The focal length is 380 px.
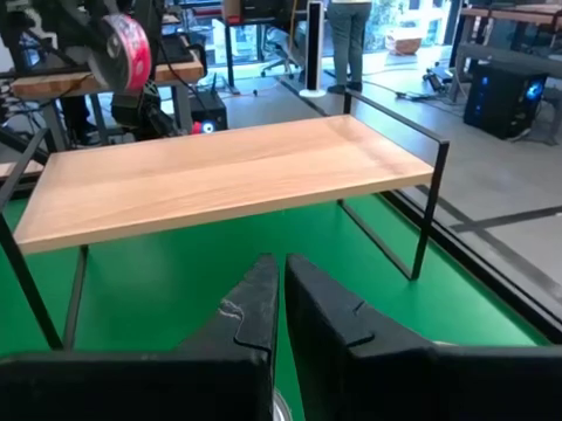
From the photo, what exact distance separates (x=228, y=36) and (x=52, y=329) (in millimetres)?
3481

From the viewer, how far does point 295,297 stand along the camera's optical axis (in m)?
0.086

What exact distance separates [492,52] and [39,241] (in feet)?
11.295

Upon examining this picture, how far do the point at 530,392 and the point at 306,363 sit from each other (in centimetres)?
4.9

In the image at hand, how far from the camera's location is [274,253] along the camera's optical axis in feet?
1.643

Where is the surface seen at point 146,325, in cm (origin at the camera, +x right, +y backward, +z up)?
(-14.5, -39.5, -12.4)

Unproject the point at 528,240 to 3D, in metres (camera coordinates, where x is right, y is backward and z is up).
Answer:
(1.120, -1.801, -0.135)

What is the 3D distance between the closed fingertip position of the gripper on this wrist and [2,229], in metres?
0.279

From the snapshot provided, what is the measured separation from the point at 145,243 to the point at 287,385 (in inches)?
10.97

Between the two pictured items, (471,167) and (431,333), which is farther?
(471,167)

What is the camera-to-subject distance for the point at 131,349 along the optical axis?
371mm

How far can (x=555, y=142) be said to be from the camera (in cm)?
268.9

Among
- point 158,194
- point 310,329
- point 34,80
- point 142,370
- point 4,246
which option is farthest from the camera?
point 34,80

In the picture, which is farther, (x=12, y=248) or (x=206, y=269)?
(x=206, y=269)

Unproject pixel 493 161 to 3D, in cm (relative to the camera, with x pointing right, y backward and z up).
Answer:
(131.7, -244.9, 30.4)

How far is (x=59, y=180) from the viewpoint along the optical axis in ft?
1.240

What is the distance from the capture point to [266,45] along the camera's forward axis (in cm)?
367.0

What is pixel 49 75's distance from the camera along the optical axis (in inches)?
57.53

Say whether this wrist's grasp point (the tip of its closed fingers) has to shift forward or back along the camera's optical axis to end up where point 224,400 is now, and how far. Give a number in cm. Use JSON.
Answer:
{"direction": "back", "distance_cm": 7.5}

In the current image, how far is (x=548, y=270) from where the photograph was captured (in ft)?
5.370

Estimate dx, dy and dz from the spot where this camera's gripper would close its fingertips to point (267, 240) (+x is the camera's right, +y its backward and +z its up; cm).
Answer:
(-2.1, -41.5, -2.4)

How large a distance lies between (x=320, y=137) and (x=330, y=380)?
1.373 feet

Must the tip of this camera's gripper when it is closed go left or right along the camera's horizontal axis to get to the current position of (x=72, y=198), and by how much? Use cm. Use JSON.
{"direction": "left", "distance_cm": 20.4}

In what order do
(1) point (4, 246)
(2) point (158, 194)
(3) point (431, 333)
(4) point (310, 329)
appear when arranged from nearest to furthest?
(4) point (310, 329)
(1) point (4, 246)
(2) point (158, 194)
(3) point (431, 333)

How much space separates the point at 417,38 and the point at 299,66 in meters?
1.344

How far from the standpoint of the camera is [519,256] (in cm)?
170.9

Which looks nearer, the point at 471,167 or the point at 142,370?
the point at 142,370
